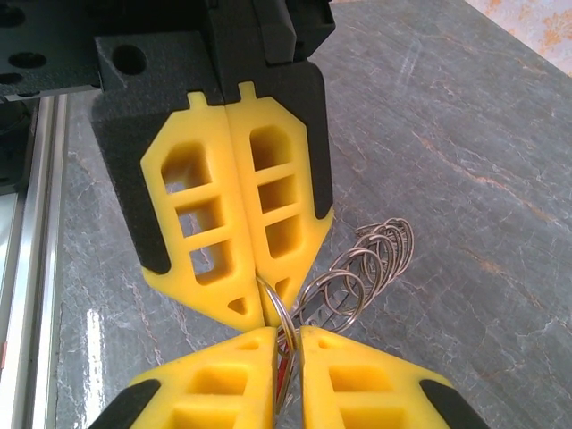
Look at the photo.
Give me the depth of pixel column 75, row 330. [cm] No need to be exact.
26
distance camera pixel column 280, row 69
[cm] No need to be exact.
8
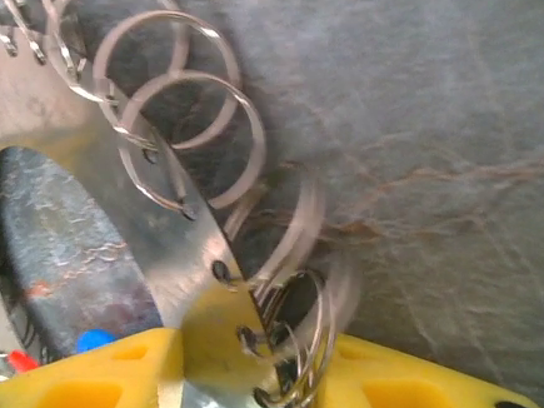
Give me the depth of pixel column 58, row 123. [cm] No need to be exact.
10
distance camera pixel column 514, row 170
[cm] No need to be exact.
6
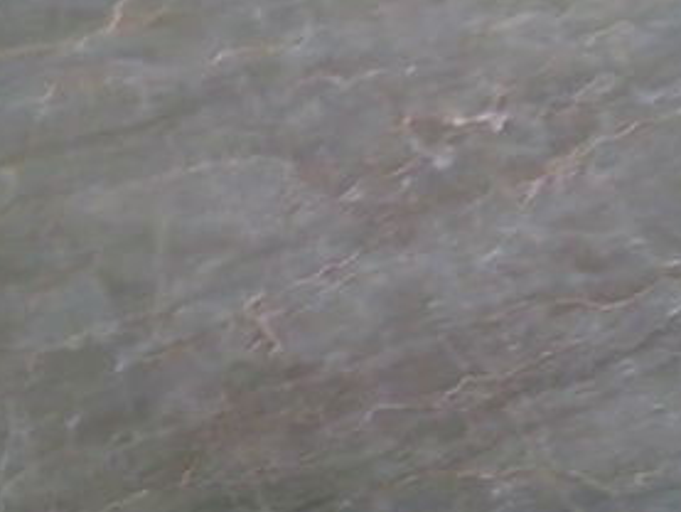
Give me the depth of pixel column 490, row 291. [cm] No need to be exact.
30
distance camera pixel column 446, row 38
[cm] No need to be exact.
36
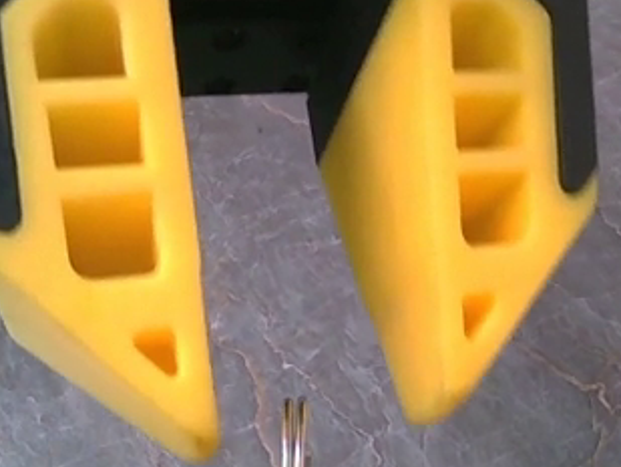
Give me the depth of pixel column 177, row 327. [cm] No need to be exact.
9
distance camera pixel column 141, row 248
[cm] No need to be exact.
10
